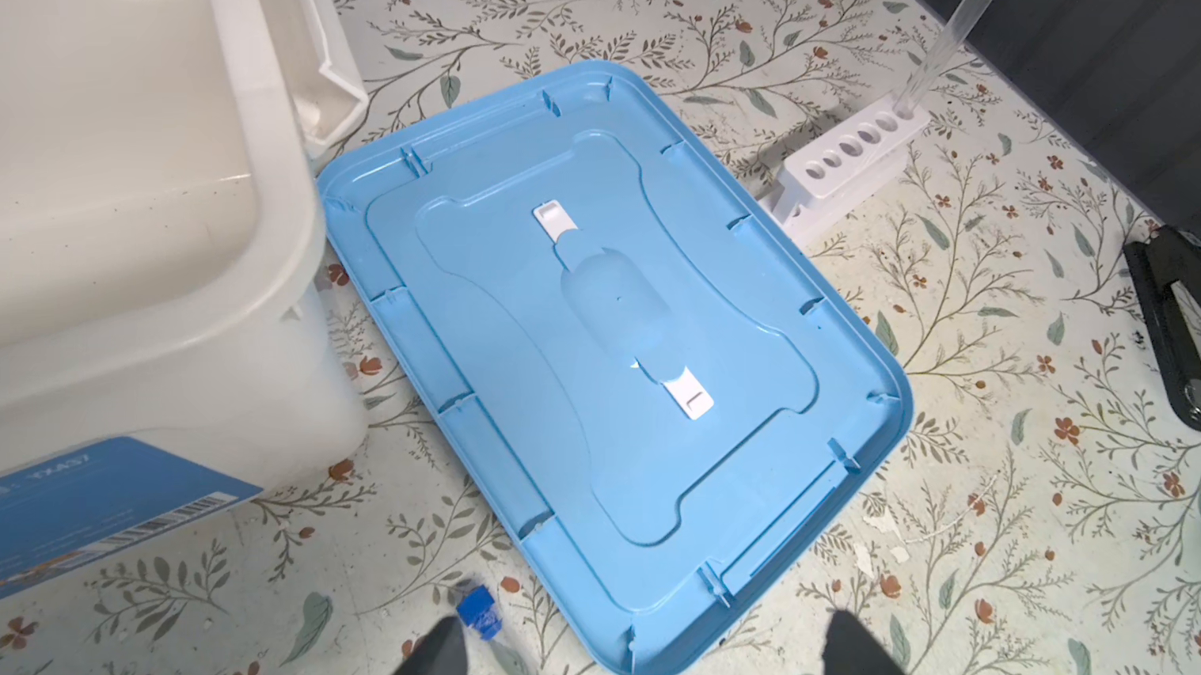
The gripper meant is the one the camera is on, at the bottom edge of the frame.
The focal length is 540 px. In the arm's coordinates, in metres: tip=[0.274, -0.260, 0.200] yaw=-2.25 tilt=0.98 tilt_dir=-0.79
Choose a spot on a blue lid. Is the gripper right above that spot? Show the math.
Blue lid: at (667, 396)
Where the gripper would land: (573, 652)
Error right in the picture ≈ 0.047 m
Error up in the picture ≈ 0.123 m
Picture right, in the arm's axes = (cos(yaw), sin(yaw)) = (cos(-2.25), sin(-2.25)) = (-0.628, -0.778)
Picture up, in the arm's axes = (-sin(yaw), cos(yaw)) = (0.778, -0.628)
Move = error right * picture right + error up * picture up = 0.047 * (-0.628, -0.778) + 0.123 * (0.778, -0.628) = (0.066, -0.114) m
New position = tip + move = (0.274, -0.260) + (0.066, -0.114) = (0.340, -0.374) m
Length of the move = sqrt(0.066^2 + (-0.114)^2) = 0.132 m
Lined up (within 0.02 m)? 0.132 >= 0.02, so no
